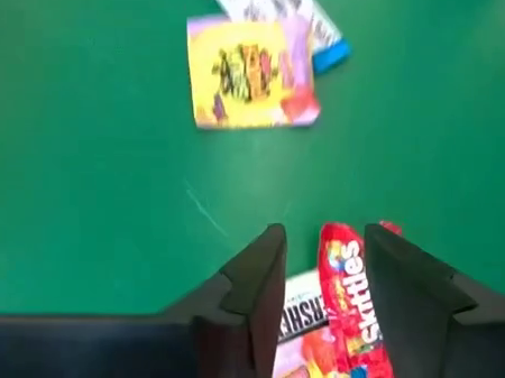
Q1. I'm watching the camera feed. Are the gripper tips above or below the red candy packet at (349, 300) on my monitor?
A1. above

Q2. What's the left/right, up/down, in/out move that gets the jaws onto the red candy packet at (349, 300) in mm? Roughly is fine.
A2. right by 20, down by 82, forward by 77

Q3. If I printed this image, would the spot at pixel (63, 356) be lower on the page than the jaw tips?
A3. yes

